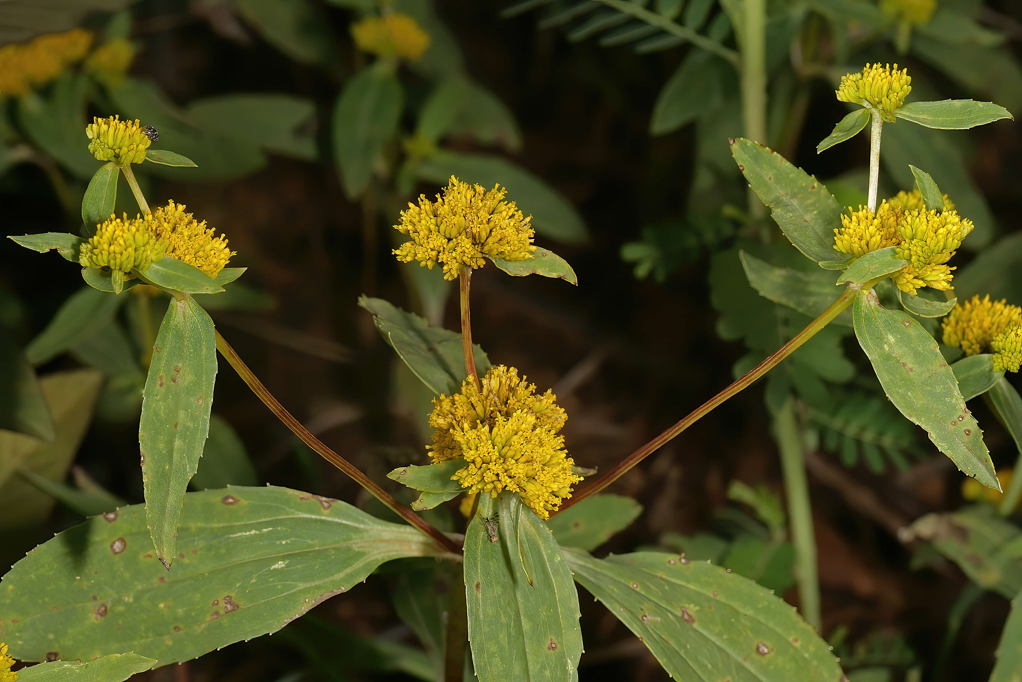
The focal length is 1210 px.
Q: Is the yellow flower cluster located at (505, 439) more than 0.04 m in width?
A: no
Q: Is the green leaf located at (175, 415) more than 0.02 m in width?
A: no
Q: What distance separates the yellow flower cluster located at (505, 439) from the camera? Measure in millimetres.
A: I'd say 174 mm.
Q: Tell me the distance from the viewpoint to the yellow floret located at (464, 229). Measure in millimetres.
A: The yellow floret located at (464, 229) sits about 178 mm away.
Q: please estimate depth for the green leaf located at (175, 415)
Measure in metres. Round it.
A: It's roughly 0.17 m from the lens.
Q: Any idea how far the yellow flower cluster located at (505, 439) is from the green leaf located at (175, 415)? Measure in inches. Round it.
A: They're about 2 in apart.
